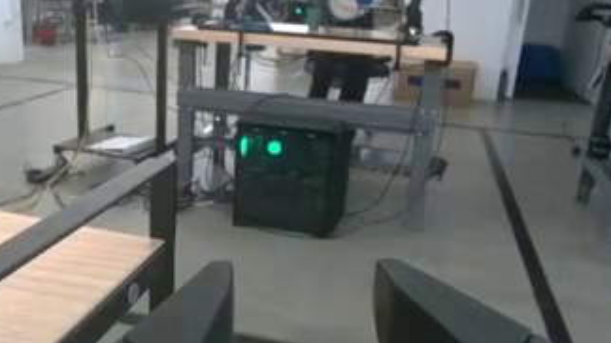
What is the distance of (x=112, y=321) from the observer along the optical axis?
0.20 m

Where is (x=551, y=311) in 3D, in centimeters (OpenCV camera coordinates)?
(84.3, 48.7, 221.1)

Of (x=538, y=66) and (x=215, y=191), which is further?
(x=538, y=66)

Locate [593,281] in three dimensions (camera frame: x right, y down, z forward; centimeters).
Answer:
(109.6, 42.5, 247.3)

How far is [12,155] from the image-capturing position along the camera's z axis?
2946 mm

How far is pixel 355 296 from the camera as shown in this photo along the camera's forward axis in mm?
2153

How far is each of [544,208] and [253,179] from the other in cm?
151.5

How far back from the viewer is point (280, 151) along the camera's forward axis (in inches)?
101.64

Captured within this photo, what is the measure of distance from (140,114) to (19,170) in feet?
3.12

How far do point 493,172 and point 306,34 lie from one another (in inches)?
71.43

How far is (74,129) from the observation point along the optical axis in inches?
135.94

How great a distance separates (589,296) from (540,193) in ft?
3.65

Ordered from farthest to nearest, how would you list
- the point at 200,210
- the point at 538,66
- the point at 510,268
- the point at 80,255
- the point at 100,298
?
the point at 538,66 → the point at 200,210 → the point at 510,268 → the point at 80,255 → the point at 100,298

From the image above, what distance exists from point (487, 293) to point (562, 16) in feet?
11.06

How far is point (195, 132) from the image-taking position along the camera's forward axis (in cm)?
287.3

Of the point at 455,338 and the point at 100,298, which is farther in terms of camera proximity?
the point at 100,298

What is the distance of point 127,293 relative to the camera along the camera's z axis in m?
0.21

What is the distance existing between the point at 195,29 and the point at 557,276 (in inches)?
68.44

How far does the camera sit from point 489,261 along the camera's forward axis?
2551 millimetres

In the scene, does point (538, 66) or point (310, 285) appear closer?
point (310, 285)

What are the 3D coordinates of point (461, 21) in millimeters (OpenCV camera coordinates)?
(1134, -1110, 4691)

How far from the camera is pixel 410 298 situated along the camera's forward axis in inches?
3.48

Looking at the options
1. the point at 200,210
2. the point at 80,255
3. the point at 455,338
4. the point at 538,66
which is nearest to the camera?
the point at 455,338
